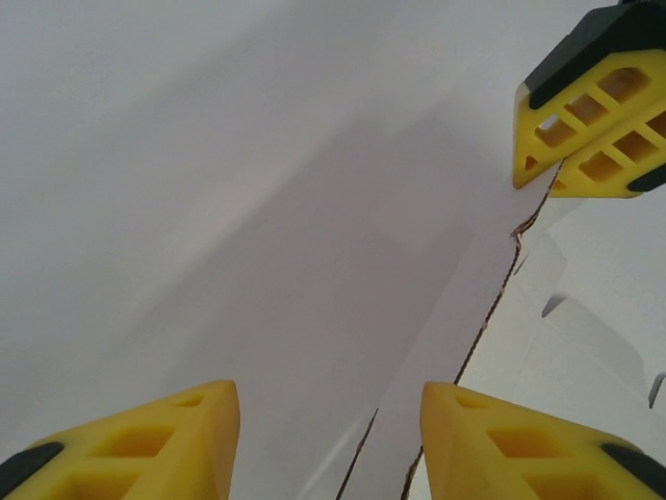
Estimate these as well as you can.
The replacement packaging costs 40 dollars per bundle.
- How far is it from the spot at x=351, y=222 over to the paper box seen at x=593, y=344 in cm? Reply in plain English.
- The spot at x=351, y=222 and the paper box seen at x=593, y=344 are 20.1 centimetres apart.
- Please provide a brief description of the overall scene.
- A pale, smooth sheet that looks like cardboard fills much of the view, with a rough brown edge running along its right side. Yellow gripper fingers with black parts appear at the bottom, and another similar yellow and black gripper is at the upper right, by the edge of the sheet.
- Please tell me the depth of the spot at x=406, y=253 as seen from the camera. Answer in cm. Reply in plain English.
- Measured from the camera, the spot at x=406, y=253 is 30.6 centimetres away.
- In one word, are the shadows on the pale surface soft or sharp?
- Soft
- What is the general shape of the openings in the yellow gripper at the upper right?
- Mostly four-sided
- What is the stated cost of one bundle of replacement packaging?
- 40 dollars
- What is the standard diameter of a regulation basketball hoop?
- 18 inches (about 46 cm)
